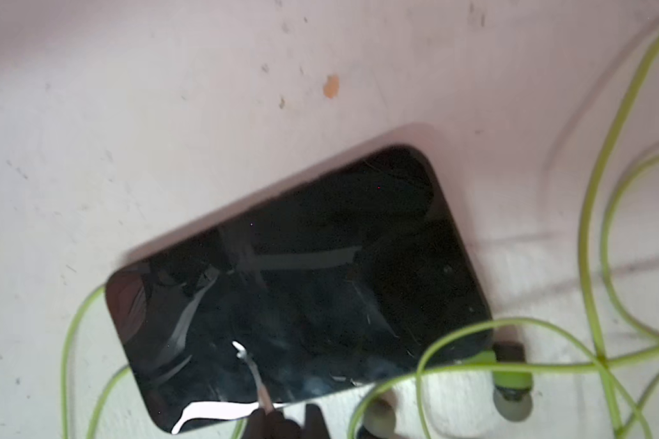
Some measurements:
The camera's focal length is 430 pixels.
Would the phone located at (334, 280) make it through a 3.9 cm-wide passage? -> no
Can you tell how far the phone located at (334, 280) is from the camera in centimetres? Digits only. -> 16.2
